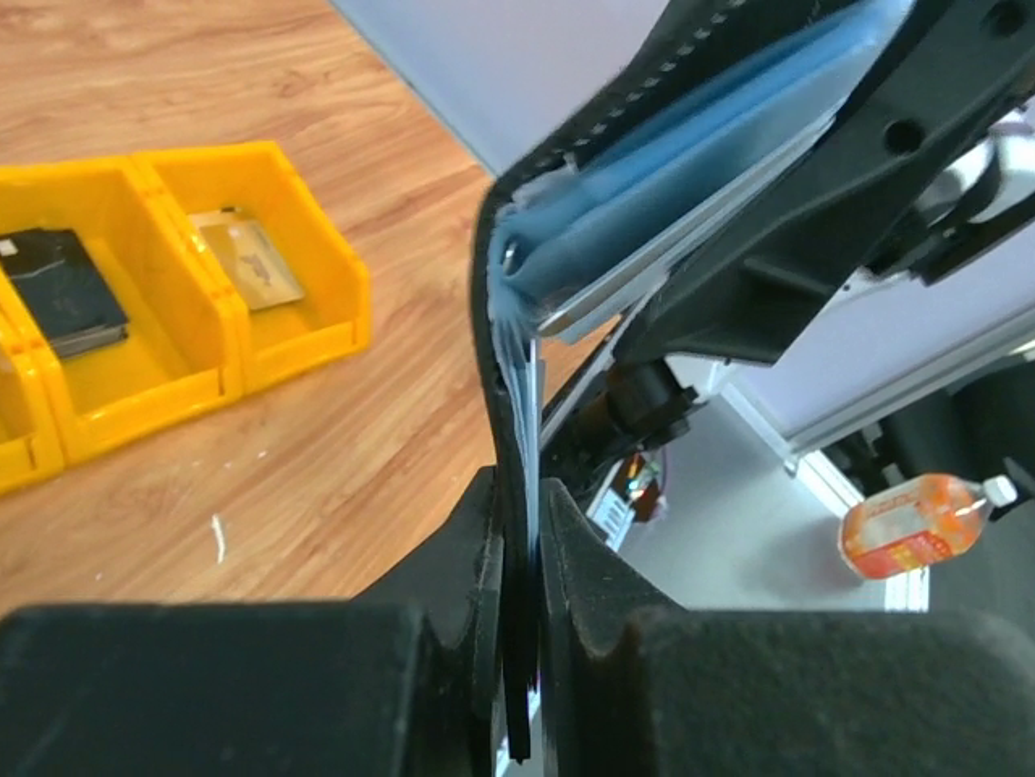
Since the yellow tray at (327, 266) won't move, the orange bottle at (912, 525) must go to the left in the image to meet it.
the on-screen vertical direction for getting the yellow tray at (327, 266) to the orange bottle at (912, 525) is down
